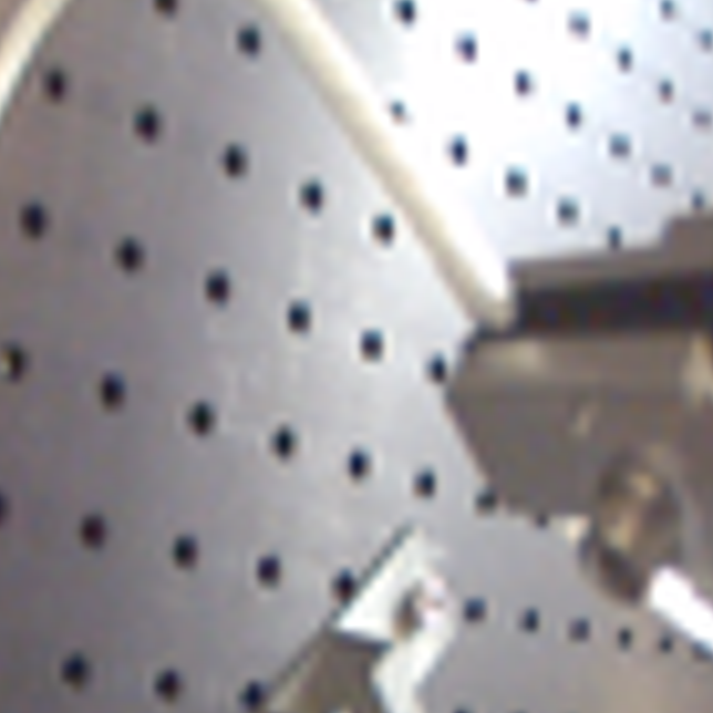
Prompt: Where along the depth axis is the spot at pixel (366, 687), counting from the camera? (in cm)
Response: 26.5

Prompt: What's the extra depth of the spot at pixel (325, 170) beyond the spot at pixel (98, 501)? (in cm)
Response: 4.3

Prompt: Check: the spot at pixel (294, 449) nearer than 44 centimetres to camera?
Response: Yes

